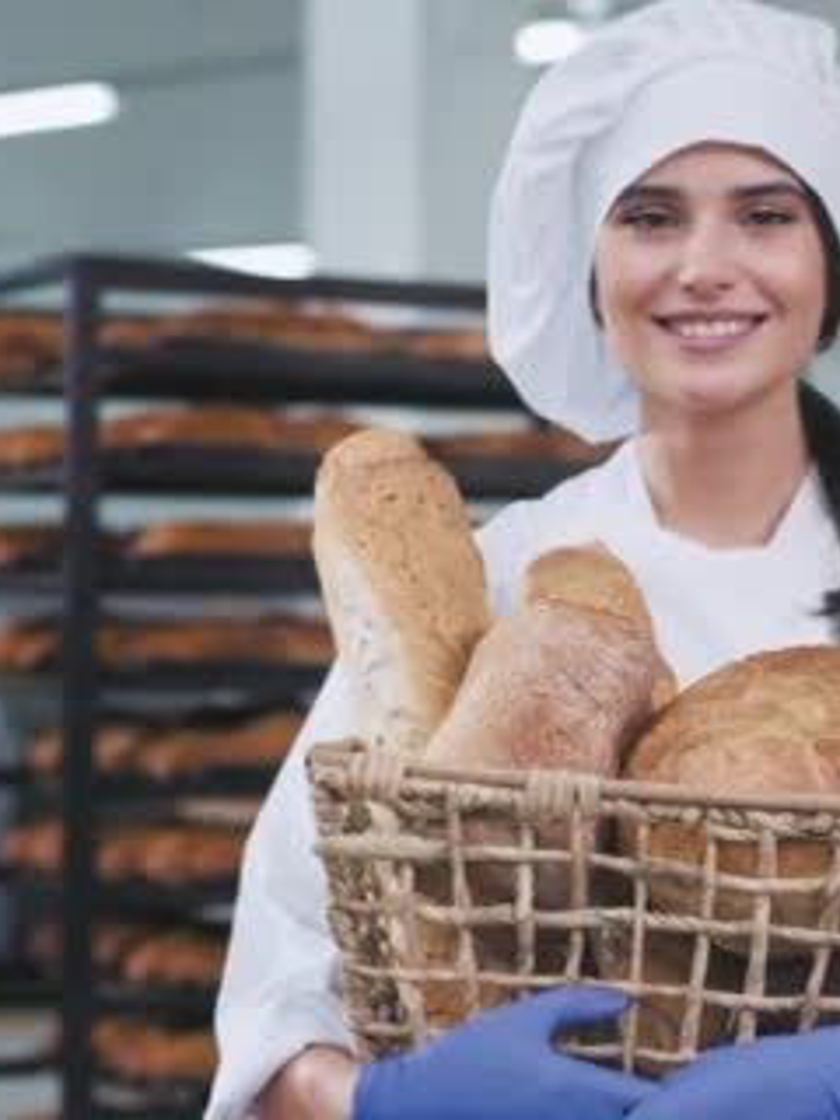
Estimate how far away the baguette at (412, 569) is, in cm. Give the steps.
Edge pixels: (354, 432), (424, 751)
Real span ≈ 16.2 cm
Apparent span = √((424 − 354)² + (751 − 432)²) = 327 px
Focal length ≈ 2950 px
Depth = focal length × real span ÷ apparent span = 2950 × 16.2 ÷ 327 = 146.1 cm
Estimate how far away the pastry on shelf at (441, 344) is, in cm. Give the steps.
Edge pixels: (405, 344), (486, 344)
Real span ≈ 13.6 cm
Apparent span = 486 − 405 = 81 px
Depth = focal length × real span ÷ apparent span = 2950 × 13.6 ÷ 81 = 495.3 cm
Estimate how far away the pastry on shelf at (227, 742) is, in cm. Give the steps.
Edge pixels: (131, 762), (298, 734)
Real span ≈ 28.6 cm
Apparent span = √((298 − 131)² + (762 − 734)²) = 169 px
Depth = focal length × real span ÷ apparent span = 2950 × 28.6 ÷ 169 = 499.2 cm
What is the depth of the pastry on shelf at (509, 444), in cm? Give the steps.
Edge pixels: (423, 439), (616, 448)
Real span ≈ 32.4 cm
Apparent span = √((616 − 423)² + (448 − 439)²) = 193 px
Depth = focal length × real span ÷ apparent span = 2950 × 32.4 ÷ 193 = 495.2 cm
